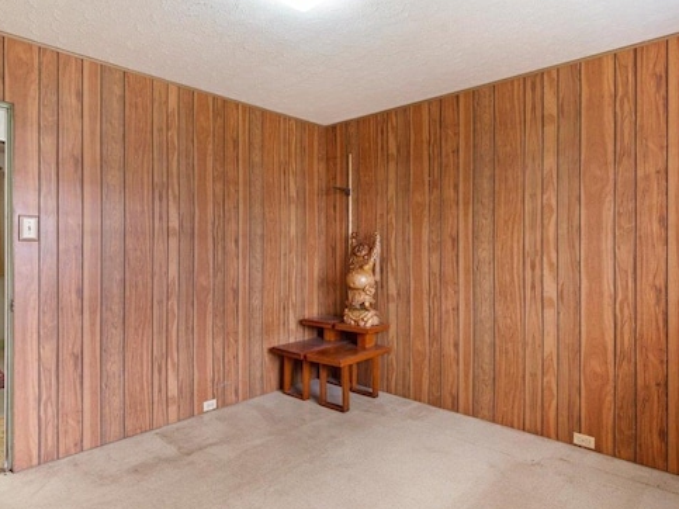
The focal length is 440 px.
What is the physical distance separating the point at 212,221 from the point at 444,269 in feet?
6.03

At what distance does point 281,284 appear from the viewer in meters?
3.88

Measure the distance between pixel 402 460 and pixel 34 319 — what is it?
90.6 inches

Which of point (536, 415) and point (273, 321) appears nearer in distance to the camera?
point (536, 415)

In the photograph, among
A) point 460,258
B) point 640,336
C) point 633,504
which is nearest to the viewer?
point 633,504

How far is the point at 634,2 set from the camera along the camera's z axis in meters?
2.26

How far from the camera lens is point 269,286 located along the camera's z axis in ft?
12.3

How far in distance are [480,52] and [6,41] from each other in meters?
2.70

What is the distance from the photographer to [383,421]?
322 centimetres

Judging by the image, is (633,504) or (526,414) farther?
(526,414)

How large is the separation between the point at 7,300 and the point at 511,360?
3220 millimetres

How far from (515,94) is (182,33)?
2.22 metres

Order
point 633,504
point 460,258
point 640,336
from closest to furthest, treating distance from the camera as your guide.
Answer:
point 633,504 → point 640,336 → point 460,258

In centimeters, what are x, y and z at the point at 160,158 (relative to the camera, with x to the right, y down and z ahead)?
(-126, -67, 297)

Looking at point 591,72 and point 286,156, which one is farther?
point 286,156

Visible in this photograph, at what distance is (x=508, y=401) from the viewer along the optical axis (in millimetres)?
3188

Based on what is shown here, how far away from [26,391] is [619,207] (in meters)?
3.61

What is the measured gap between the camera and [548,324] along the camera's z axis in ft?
9.96

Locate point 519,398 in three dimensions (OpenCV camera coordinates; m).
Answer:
(1.22, 1.00, 3.14)

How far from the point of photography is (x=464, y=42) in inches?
103

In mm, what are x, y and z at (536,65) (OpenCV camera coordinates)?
(1238, -1204, 2971)

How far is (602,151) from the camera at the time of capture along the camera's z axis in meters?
2.84

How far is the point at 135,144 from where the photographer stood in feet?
9.29
